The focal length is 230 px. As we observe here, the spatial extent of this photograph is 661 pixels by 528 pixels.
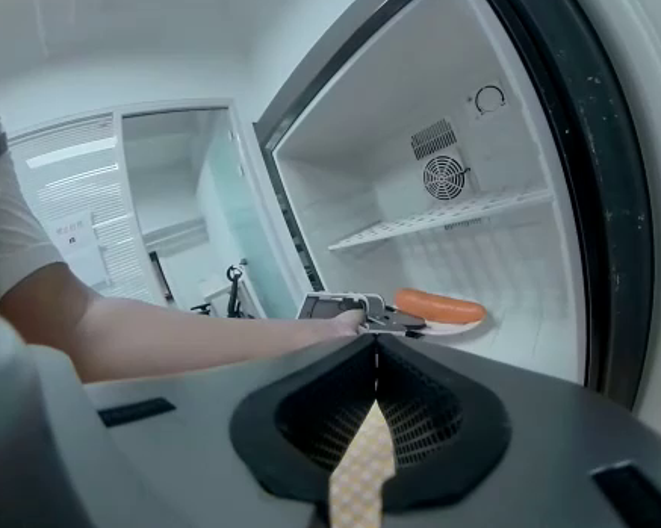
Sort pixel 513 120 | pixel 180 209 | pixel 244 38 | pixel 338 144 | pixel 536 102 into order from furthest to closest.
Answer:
1. pixel 180 209
2. pixel 244 38
3. pixel 338 144
4. pixel 513 120
5. pixel 536 102

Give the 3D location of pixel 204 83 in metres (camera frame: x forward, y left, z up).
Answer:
(1.472, 1.109, 1.398)

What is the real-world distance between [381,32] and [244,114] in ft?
6.666

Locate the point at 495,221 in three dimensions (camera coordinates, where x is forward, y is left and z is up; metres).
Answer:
(0.308, -0.269, 0.064)

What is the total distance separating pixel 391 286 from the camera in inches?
19.11

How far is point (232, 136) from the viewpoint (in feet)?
5.653

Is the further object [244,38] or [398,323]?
[244,38]

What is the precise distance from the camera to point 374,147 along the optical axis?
0.421m

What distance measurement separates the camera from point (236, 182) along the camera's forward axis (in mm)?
1933

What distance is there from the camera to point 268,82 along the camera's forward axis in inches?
57.67

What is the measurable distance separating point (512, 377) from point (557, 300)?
0.359 m

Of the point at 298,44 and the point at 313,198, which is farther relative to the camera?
the point at 298,44

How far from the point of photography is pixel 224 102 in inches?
62.12

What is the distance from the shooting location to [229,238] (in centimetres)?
259.5

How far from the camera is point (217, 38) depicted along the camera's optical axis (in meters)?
1.441

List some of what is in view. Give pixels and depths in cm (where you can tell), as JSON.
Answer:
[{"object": "plate", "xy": [466, 327]}, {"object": "carrot", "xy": [437, 306], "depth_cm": 34.8}]

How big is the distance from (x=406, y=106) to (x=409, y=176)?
138mm

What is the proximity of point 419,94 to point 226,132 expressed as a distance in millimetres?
2048
